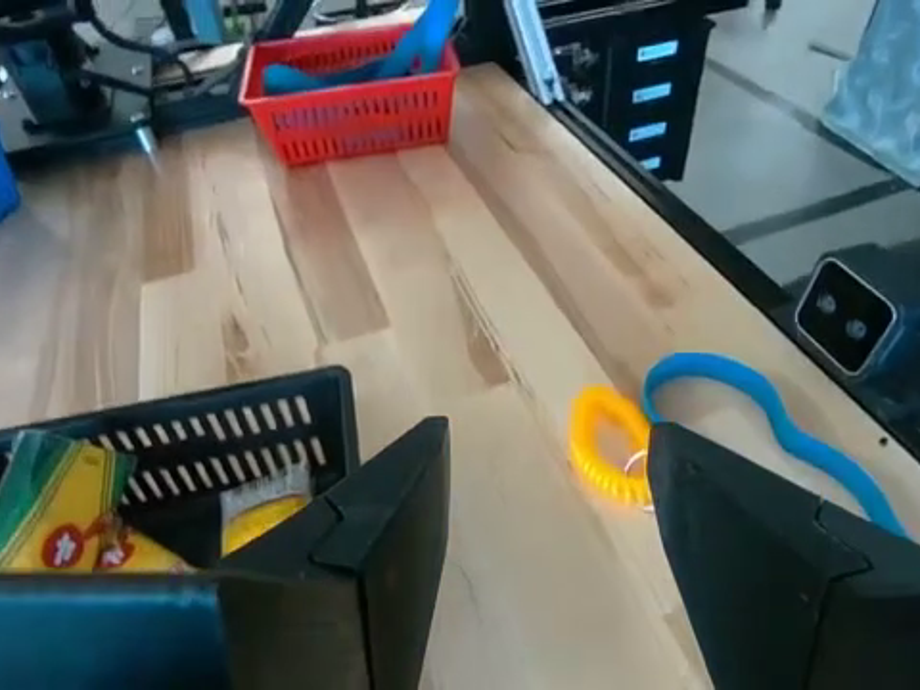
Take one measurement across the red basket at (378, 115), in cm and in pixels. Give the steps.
Real size ≈ 14.3 cm
Edges: (249, 108), (455, 77)
Size in the image = √((455 - 249)² + (108 - 77)²) = 208 px
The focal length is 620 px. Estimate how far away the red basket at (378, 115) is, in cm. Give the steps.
Depth = focal length × real size / size in the image = 620 × 14.3 / 208 = 42.6 cm
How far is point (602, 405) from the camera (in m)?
0.283
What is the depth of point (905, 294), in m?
0.254
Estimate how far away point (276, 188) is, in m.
0.443
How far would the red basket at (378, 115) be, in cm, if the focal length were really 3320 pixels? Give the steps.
Depth = focal length × real size / size in the image = 3320 × 14.3 / 208 = 228.2 cm
